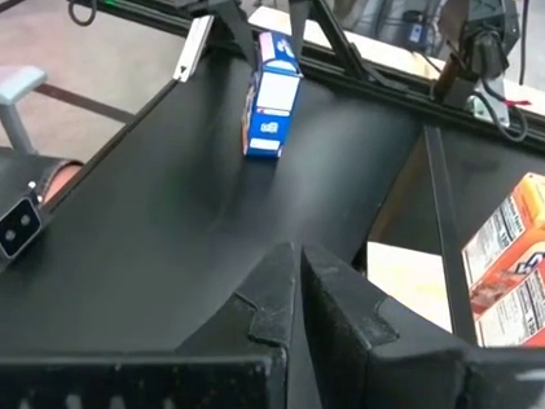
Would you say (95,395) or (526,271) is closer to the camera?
(95,395)

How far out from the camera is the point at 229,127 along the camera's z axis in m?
0.531

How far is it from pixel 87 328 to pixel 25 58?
2.062m

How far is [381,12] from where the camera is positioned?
248.5 cm

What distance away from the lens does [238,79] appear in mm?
605

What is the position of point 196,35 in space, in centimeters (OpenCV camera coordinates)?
(-10.8, -23.8, 58.6)

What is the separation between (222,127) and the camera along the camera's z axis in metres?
0.528

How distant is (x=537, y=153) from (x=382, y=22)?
2.064 m

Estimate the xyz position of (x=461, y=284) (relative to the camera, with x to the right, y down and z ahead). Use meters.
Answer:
(0.090, 0.038, 0.202)

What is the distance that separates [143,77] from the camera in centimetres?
198.2

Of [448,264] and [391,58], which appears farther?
[391,58]

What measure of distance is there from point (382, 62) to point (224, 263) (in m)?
0.469

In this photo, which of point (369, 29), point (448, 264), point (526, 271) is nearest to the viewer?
point (448, 264)

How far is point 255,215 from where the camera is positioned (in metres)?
0.444

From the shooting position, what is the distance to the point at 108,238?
39.7 centimetres

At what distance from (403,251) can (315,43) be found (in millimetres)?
433

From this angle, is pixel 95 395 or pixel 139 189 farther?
pixel 139 189

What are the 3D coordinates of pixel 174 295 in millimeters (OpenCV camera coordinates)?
(-86, 80, 370)

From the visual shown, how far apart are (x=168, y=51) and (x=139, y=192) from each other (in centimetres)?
194.0

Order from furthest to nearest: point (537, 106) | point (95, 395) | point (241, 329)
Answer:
point (537, 106)
point (241, 329)
point (95, 395)

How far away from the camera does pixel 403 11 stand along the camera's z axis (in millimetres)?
2542

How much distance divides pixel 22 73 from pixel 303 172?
0.555 m

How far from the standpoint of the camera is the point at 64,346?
12.90 inches
